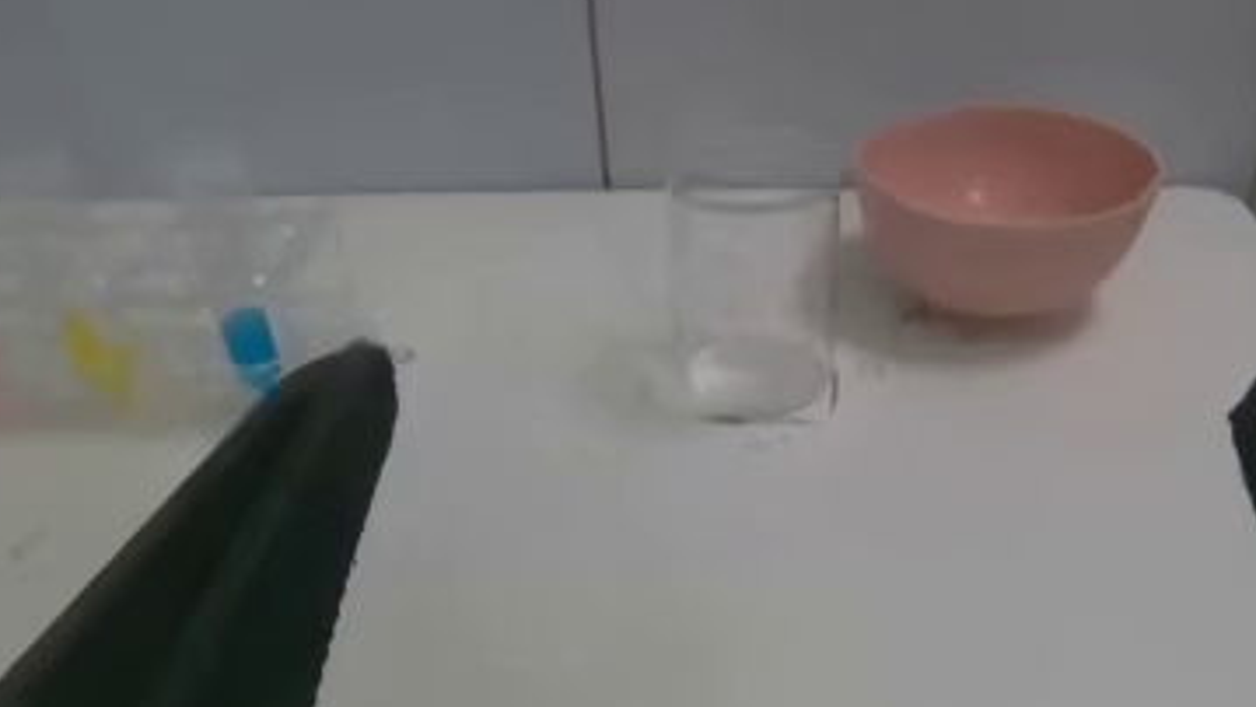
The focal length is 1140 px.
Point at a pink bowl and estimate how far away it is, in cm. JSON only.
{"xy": [1012, 190], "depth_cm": 61.8}
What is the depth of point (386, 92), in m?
0.681
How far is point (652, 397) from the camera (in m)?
0.531
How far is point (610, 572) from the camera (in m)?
0.439
